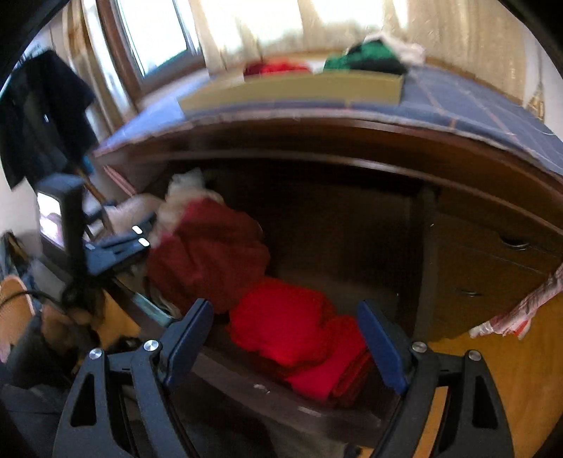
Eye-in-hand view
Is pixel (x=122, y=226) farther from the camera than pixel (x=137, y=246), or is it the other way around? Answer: That would be pixel (x=122, y=226).
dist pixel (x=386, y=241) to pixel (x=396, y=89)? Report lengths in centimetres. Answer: Around 17.5cm.
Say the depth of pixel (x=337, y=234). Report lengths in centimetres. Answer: 26.8cm from the camera.
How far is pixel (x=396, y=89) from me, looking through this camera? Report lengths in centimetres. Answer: About 13.1cm.
